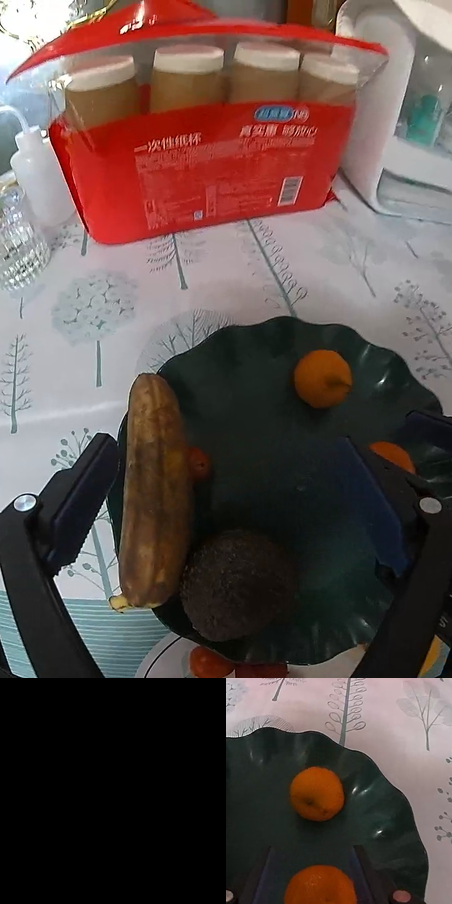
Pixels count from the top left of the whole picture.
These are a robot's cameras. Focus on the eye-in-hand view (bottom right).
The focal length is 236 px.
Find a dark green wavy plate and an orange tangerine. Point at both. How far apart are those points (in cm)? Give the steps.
Dark green wavy plate: pixel (388, 795), depth ≈ 17.2 cm
Orange tangerine: pixel (317, 792), depth ≈ 17.0 cm
Gap in the image plane ≈ 5.4 cm
Depth gap = 17.2 - 17.0 = 0.2 cm
Distance = sqrt(gap in the image plane^2 + depth gap^2) = sqrt(5.4^2 + 0.2^2) = 5.4 cm
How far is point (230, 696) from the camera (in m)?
0.277
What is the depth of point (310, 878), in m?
0.135
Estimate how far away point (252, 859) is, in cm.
17.5
